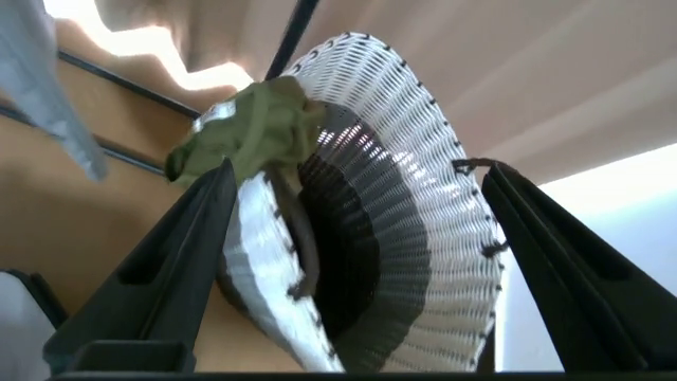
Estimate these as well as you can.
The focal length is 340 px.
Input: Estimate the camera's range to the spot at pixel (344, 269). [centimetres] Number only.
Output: 79.7
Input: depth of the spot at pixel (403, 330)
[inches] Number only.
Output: 23.0
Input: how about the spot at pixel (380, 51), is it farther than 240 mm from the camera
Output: Yep.
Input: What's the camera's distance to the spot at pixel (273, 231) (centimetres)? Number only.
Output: 34.8
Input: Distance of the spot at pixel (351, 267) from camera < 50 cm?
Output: Nope.
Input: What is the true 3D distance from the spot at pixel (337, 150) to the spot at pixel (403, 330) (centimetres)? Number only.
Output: 37.3
